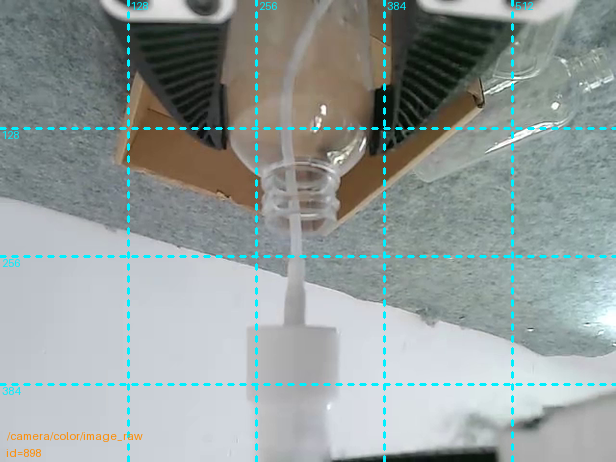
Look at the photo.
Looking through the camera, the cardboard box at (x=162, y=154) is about 30 cm away.
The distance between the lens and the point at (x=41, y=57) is 28 cm.
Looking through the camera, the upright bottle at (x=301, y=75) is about 11 cm away.
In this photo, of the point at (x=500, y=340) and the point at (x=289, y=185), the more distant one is the point at (x=500, y=340).
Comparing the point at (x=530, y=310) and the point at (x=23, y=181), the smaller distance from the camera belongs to the point at (x=23, y=181).
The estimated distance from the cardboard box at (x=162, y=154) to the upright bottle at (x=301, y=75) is 21 cm.
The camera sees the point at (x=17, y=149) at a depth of 36 cm.
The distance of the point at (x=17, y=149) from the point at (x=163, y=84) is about 34 cm.
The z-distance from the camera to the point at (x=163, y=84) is 9 cm.
